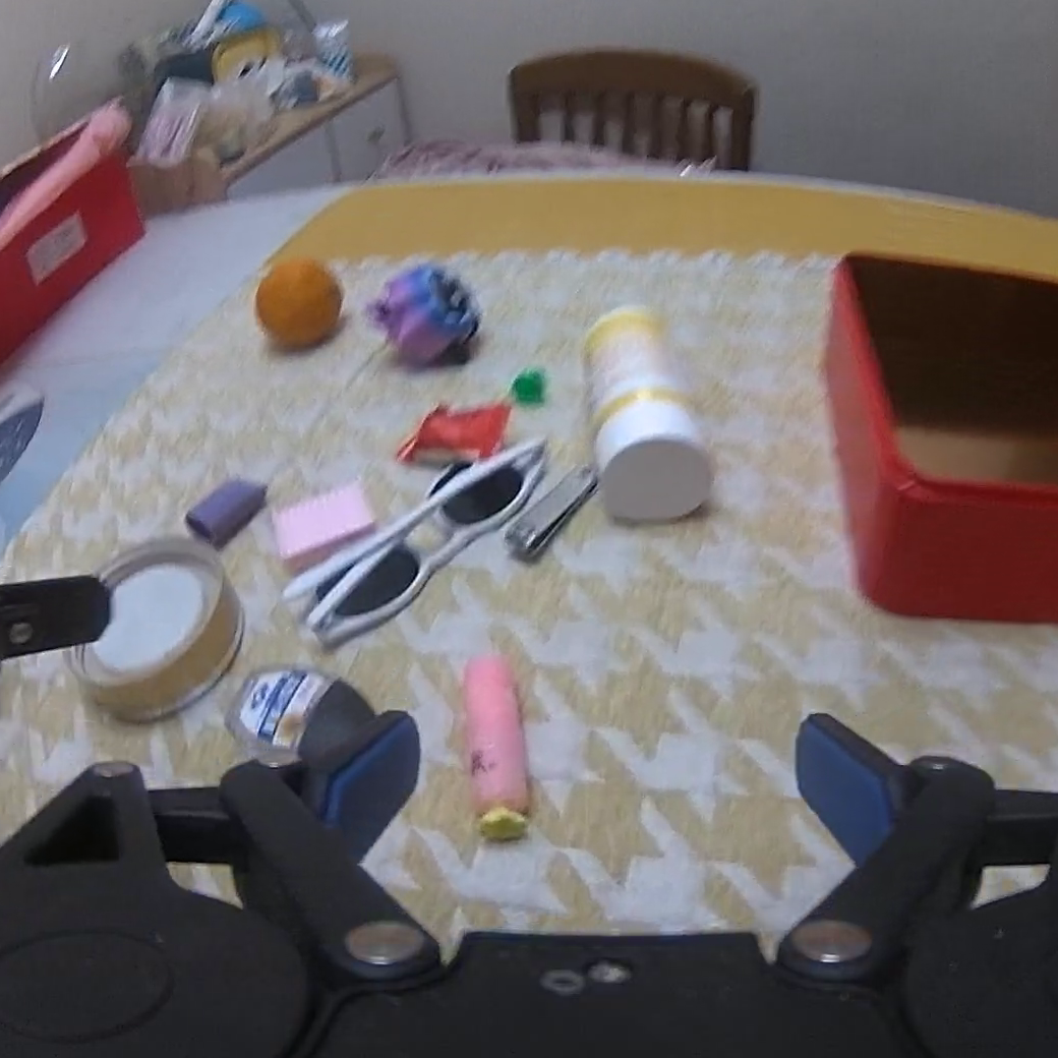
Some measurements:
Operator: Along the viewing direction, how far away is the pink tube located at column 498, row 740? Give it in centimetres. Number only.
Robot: 22.6
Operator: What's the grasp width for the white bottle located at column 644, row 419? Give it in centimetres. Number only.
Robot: 4.3
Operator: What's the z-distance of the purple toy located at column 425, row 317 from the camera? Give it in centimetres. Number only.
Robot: 37.6
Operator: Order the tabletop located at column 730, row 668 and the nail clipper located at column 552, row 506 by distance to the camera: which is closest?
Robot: tabletop
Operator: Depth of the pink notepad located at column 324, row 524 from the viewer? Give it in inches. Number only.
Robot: 12.3
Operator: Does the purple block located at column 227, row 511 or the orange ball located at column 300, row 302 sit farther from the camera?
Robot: orange ball
